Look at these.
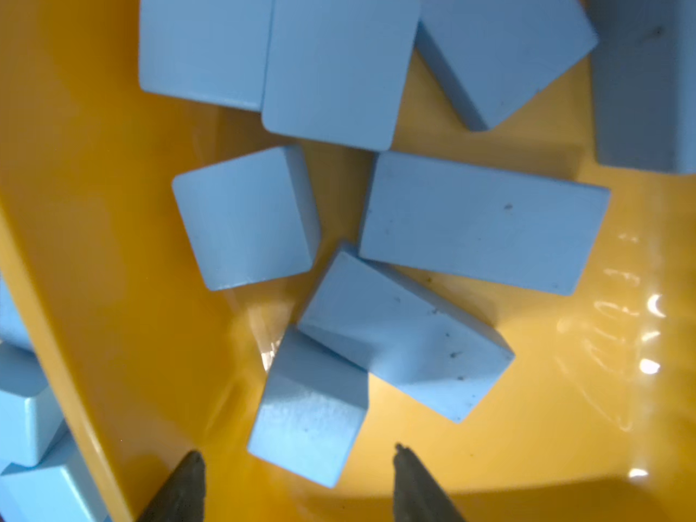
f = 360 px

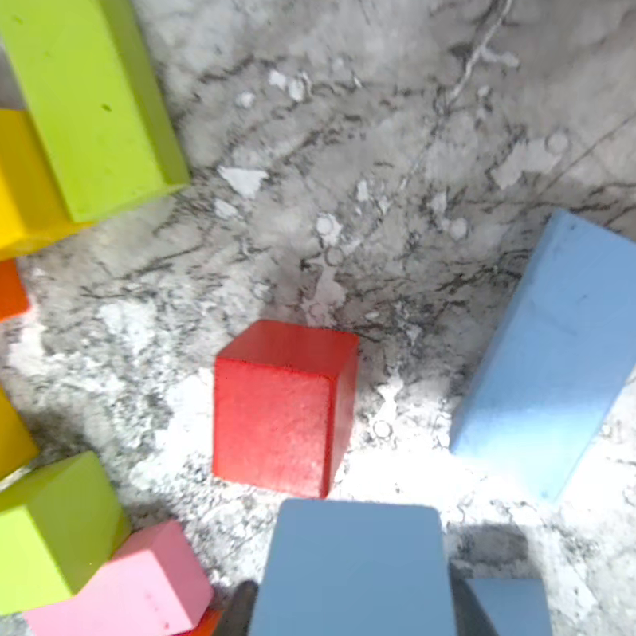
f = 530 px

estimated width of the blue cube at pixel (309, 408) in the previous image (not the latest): 30 millimeters
